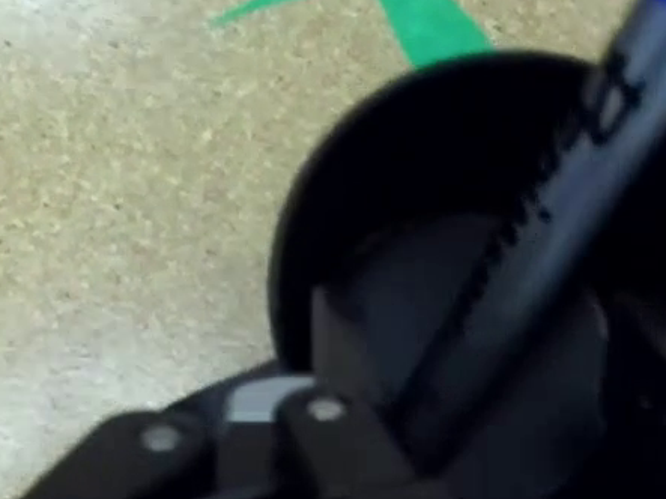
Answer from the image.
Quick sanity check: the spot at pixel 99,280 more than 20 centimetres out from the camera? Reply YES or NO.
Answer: YES
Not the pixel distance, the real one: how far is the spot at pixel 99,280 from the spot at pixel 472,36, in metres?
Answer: roughly 0.118 metres
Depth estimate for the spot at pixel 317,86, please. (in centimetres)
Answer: The depth is 29.0 centimetres.
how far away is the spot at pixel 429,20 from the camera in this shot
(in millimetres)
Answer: About 296 millimetres.
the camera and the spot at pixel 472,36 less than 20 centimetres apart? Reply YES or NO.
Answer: NO
